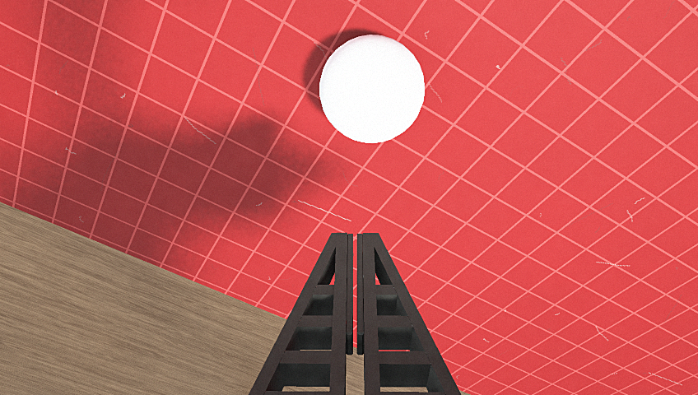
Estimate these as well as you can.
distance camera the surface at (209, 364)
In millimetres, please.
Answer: 1904 millimetres
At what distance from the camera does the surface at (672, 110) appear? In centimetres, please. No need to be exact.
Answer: 21 centimetres
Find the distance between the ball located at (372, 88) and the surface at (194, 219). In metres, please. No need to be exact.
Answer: 0.15 metres
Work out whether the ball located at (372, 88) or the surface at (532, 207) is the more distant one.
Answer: the surface at (532, 207)
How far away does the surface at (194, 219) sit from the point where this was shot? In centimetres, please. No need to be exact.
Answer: 27 centimetres
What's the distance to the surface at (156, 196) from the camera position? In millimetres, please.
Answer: 264 millimetres
